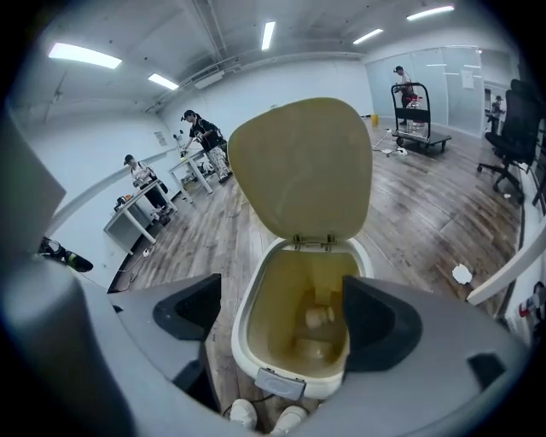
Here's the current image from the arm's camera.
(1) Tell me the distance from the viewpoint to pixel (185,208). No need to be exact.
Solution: 213 centimetres.
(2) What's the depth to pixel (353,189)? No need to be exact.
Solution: 15 centimetres.
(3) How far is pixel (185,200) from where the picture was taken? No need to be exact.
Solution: 260 centimetres.
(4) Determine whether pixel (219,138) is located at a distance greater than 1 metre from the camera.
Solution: Yes.
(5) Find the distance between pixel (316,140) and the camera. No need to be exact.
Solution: 13 centimetres.
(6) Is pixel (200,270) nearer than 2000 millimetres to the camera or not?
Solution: Yes.
